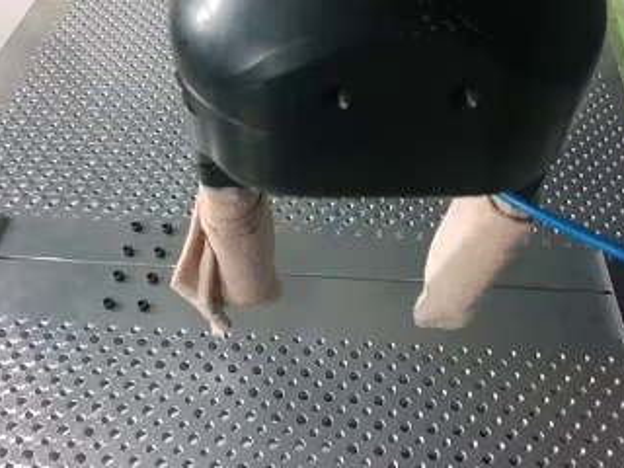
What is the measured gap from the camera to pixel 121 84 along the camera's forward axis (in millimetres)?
734

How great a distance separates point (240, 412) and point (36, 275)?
23.7 cm

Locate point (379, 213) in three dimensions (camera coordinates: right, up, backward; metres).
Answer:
(0.068, 0.021, -0.595)

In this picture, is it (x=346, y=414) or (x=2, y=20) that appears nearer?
(x=346, y=414)

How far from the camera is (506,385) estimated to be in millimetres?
472

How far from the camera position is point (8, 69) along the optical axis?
29.85 inches

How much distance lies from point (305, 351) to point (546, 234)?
0.873ft

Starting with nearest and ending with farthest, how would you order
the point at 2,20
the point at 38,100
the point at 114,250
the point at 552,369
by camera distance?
1. the point at 552,369
2. the point at 114,250
3. the point at 38,100
4. the point at 2,20

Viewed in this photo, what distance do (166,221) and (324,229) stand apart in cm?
15.6

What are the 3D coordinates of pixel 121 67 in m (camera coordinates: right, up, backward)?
(-0.239, 0.209, -0.759)

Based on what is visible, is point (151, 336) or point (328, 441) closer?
point (328, 441)

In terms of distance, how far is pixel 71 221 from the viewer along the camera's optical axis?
0.589 metres

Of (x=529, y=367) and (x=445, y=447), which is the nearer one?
(x=445, y=447)

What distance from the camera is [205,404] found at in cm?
46.3

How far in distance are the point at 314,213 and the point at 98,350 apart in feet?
0.779

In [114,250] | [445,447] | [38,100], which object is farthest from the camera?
[38,100]

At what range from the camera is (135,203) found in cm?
60.4

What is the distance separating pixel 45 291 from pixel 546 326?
1.452ft

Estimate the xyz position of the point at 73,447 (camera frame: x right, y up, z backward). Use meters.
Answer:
(-0.178, -0.160, -0.442)

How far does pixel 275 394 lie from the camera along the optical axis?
1.535ft

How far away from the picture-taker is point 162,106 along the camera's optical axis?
707 millimetres

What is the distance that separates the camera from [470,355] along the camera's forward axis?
1.603 feet

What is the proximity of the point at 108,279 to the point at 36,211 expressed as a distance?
12.4 centimetres
